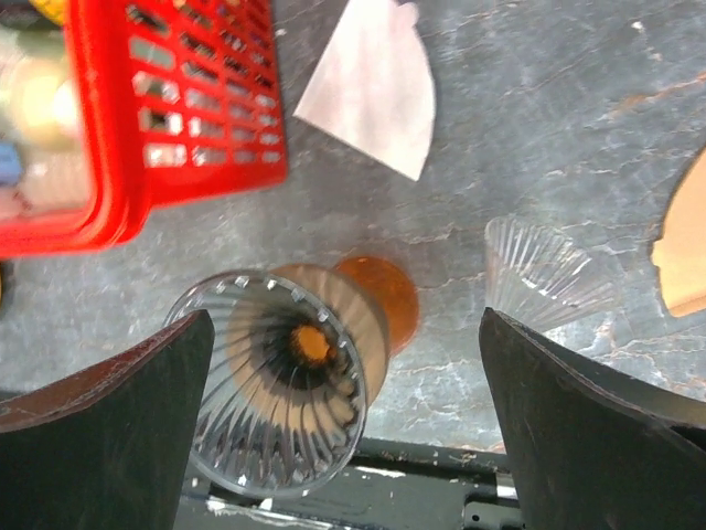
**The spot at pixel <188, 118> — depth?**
about 9.8 inches

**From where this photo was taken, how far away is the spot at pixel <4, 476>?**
about 2.4 inches

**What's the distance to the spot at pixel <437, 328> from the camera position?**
about 15.4 inches

